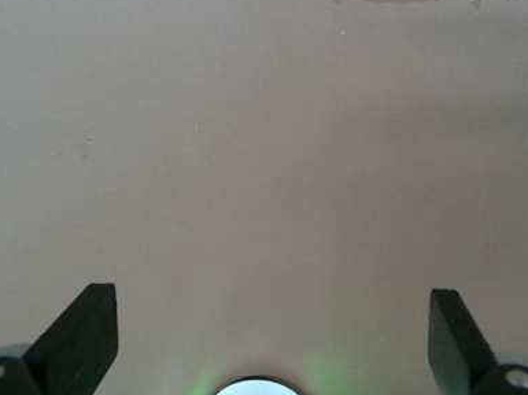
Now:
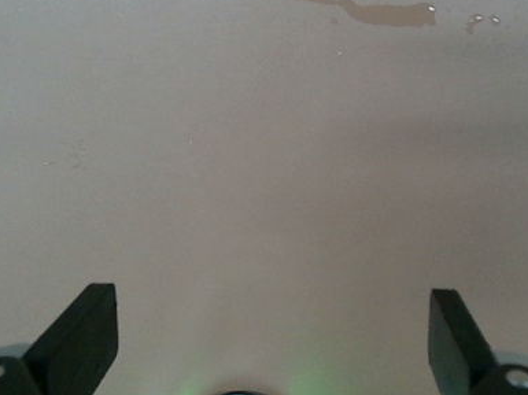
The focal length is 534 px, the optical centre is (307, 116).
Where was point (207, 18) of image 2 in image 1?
[207, 2]
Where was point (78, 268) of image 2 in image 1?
[90, 261]
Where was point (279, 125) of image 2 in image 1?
[284, 109]
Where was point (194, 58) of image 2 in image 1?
[195, 43]
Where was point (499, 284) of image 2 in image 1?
[516, 264]
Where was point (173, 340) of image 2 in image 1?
[188, 327]
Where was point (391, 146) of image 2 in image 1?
[399, 126]
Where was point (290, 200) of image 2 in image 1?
[298, 185]
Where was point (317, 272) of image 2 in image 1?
[329, 256]
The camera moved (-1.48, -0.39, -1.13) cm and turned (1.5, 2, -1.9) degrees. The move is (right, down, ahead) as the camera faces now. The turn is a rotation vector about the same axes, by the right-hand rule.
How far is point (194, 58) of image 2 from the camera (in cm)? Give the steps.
Match in image 1: (195, 43)
Lens distortion: small
With the camera's turn undone = (195, 43) rotated by (-1.5, -2, 1.9) degrees = (178, 53)
Disparity in x = 178 - 194 = -16 px
Pixels from centre = 178 - 307 = -129 px
Depth = (focal length * move right - pixels from centre * move ahead) / disparity = (534 * (-1.48) - (-129) * (-1.13)) / (-16) = (-790.32 - 145.77) / (-16) = -936.09 / (-16) = 58.5 cm
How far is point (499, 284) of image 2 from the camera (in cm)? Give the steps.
Match in image 1: (516, 264)
Lens distortion: small
With the camera's turn undone = (516, 264) rotated by (-1.5, -2, 1.9) degrees = (491, 284)
Disparity in x = 491 - 499 = -8 px, too small to triangulate
Estimated depth ≈ 67.7 cm
